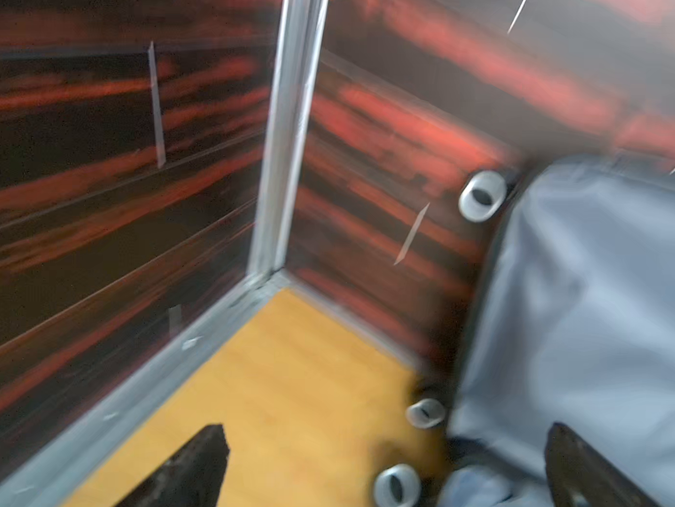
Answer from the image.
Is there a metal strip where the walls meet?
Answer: Yes, a silvery metal strip runs up the corner.
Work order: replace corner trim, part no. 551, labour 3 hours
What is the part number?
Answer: 551
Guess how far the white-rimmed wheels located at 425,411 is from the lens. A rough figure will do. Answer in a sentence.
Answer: Its depth is about 53 centimeters.
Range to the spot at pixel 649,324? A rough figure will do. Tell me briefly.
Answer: Close to 29 centimeters.
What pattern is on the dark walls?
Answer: Reddish wood-like streaks
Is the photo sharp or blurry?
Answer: Blurry
